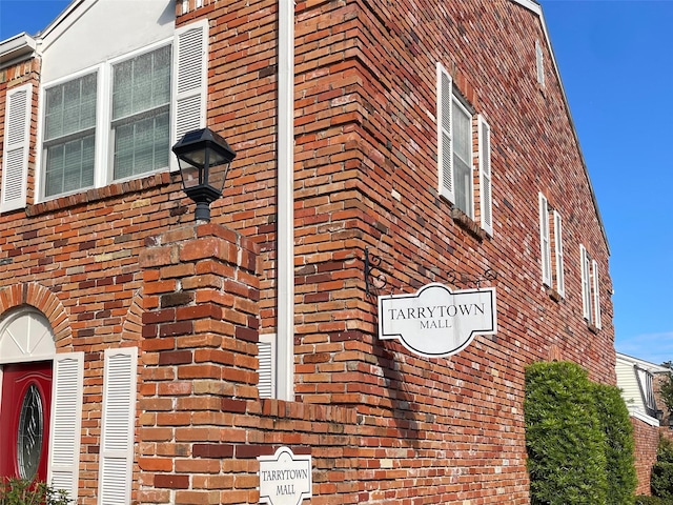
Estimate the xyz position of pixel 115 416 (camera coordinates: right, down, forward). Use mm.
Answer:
(-2045, 1511, 7520)

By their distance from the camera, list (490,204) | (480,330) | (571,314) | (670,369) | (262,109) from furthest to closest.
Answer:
(670,369)
(571,314)
(490,204)
(262,109)
(480,330)

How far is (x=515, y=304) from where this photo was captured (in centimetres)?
1073

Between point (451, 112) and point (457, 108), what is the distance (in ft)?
1.19

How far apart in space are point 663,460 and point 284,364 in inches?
661

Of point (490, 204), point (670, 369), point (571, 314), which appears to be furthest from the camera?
point (670, 369)

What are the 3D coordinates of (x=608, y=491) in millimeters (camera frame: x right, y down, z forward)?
(4091, 3601, 12250)

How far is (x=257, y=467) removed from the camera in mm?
4762

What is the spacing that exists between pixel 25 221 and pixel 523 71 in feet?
25.2

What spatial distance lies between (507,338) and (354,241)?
4.21 m

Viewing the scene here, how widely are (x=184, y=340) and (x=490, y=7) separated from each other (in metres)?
8.11

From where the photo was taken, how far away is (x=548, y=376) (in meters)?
10.6

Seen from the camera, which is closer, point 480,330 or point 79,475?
point 480,330

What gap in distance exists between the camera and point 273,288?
690 centimetres

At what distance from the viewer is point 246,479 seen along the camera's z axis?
4641mm

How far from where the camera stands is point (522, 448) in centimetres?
1027

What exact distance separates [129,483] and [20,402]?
6.84 feet

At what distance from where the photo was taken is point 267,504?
482 cm

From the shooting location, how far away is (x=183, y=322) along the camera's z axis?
4.63 metres

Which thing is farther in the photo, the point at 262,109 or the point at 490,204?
the point at 490,204

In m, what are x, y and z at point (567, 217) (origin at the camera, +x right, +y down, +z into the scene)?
(4.19, -0.64, 14.77)

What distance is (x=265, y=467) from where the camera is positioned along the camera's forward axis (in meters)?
4.86
